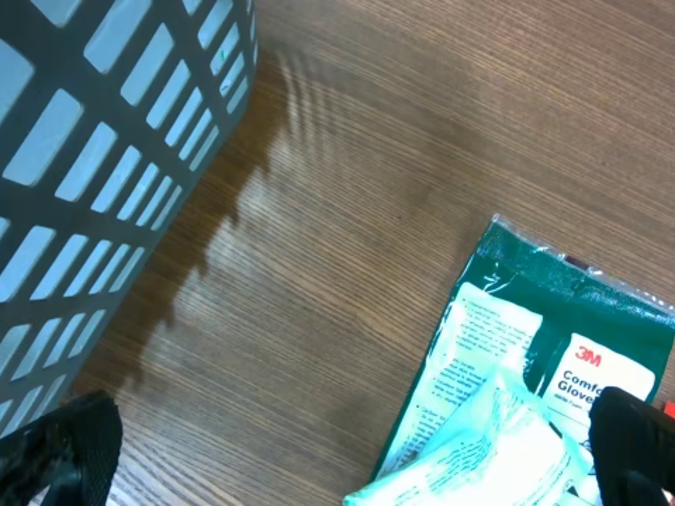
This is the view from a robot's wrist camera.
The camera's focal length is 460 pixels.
Prompt: How far is the grey lattice basket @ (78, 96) from the end of the gripper fingers?
Response: 0.109 meters

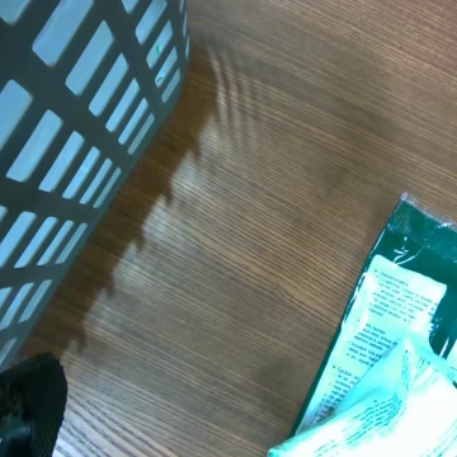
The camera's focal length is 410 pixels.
Prompt: How far is the grey lattice basket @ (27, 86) from the end of the gripper fingers?
Response: 0.109 meters

